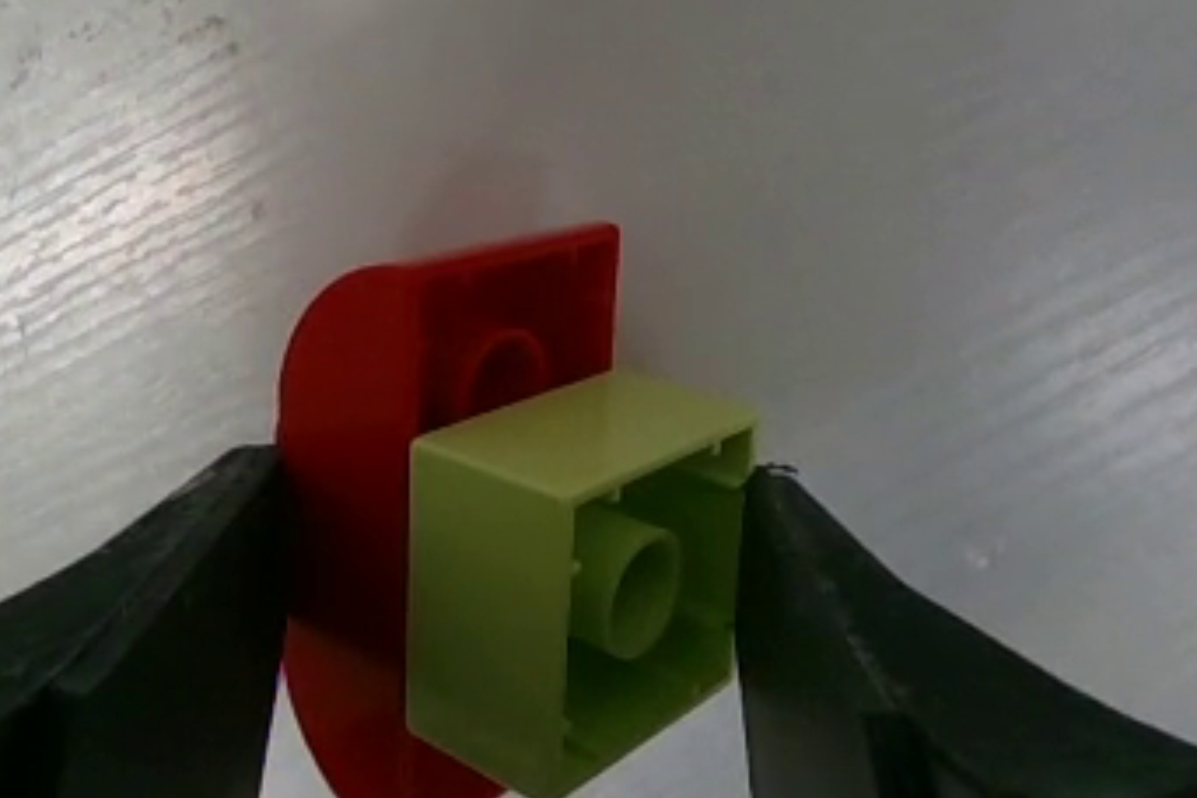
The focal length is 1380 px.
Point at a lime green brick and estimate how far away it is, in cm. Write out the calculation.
Location: (579, 512)
Opposite edges: (565, 794), (587, 381)
Apparent size = √((587 - 565)² + (794 - 381)²) = 414 px
Actual size ≈ 4.1 cm
Distance from the camera = focal length · actual size / apparent size = 1380 · 4.1 / 414 = 13.7 cm
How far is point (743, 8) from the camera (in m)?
0.154
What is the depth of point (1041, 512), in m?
0.174
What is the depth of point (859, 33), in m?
0.155
